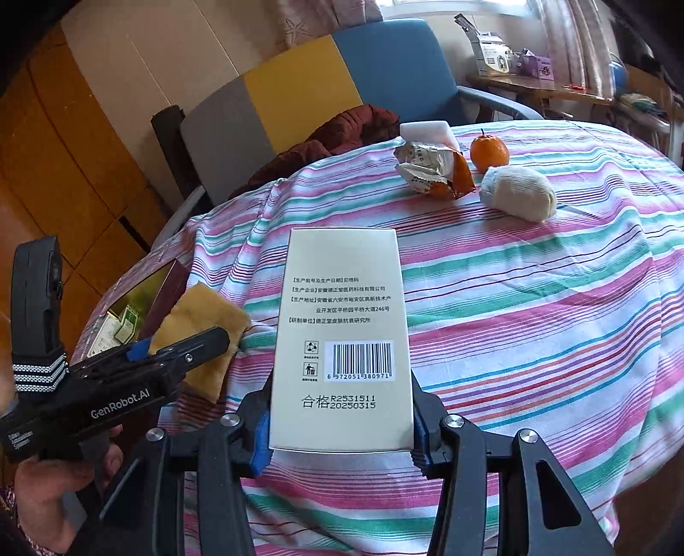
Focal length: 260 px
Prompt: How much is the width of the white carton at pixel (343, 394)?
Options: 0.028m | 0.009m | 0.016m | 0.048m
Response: 0.048m

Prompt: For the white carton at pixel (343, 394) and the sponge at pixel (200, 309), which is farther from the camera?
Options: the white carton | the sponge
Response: the sponge

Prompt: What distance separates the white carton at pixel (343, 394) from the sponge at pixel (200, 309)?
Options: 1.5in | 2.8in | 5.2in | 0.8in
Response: 5.2in

